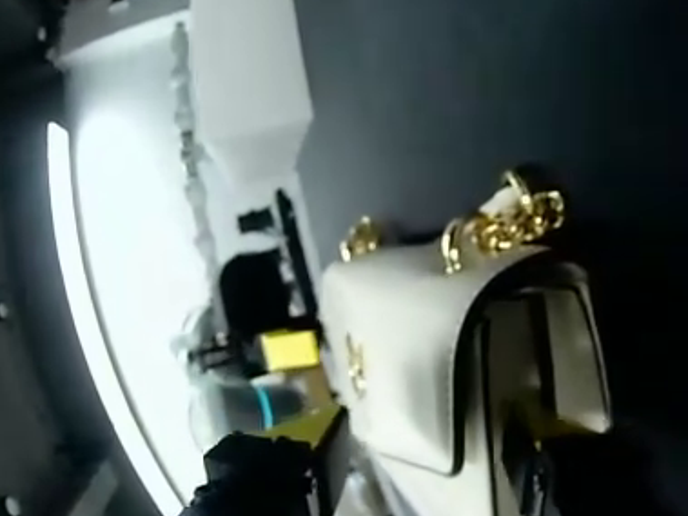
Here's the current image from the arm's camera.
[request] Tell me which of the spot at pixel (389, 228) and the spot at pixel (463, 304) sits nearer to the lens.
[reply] the spot at pixel (463, 304)
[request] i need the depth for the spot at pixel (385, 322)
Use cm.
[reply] 13.5 cm
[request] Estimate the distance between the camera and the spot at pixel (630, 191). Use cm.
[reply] 7.8 cm
